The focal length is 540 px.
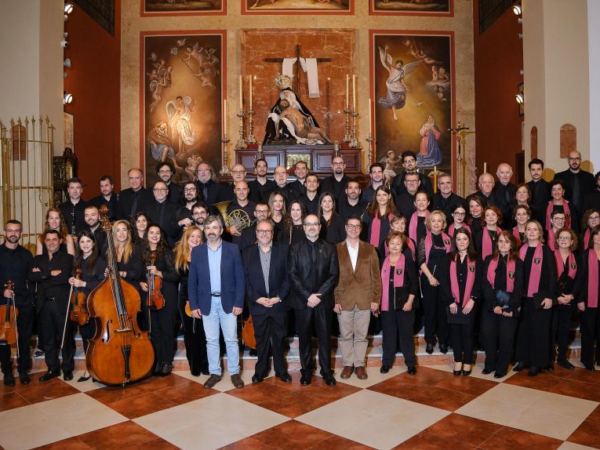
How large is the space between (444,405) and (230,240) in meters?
2.72

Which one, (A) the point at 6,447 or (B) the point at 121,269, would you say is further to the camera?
(B) the point at 121,269

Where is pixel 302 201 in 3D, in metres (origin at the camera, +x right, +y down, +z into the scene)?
(0.03, -0.23, 5.49)

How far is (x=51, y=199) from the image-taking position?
828 cm

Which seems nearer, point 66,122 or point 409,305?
point 409,305

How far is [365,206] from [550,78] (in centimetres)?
418

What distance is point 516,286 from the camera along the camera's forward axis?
482 cm

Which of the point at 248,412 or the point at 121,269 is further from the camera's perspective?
the point at 121,269

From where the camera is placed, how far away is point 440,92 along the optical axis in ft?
41.8

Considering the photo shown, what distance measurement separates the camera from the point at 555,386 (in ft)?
15.0

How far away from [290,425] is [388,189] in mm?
2618

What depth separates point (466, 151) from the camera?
12.7m

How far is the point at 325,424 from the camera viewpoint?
3.91 meters

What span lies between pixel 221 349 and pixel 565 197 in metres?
4.46

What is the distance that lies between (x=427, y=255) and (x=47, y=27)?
7.20 metres

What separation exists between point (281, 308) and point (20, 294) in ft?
7.84

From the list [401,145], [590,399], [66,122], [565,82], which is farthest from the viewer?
[401,145]

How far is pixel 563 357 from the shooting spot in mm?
5085

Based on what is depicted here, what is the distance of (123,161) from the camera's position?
1311 cm

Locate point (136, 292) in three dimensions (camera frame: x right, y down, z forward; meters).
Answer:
(-1.37, 0.57, 4.65)

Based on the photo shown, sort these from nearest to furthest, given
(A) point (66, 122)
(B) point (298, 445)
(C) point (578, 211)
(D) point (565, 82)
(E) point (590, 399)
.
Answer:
(B) point (298, 445) < (E) point (590, 399) < (C) point (578, 211) < (D) point (565, 82) < (A) point (66, 122)

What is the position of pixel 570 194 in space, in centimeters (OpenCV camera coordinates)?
(338, -39, 656)

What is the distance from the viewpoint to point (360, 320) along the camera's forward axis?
499cm
